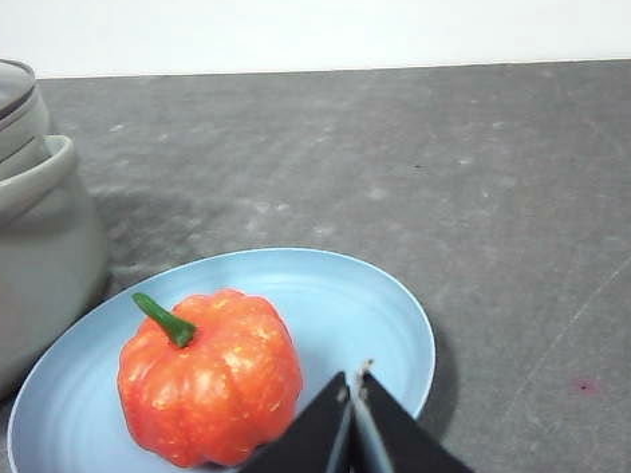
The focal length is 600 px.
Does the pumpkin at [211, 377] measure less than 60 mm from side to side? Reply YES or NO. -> NO.
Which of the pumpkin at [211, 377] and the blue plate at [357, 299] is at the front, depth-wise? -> The pumpkin.
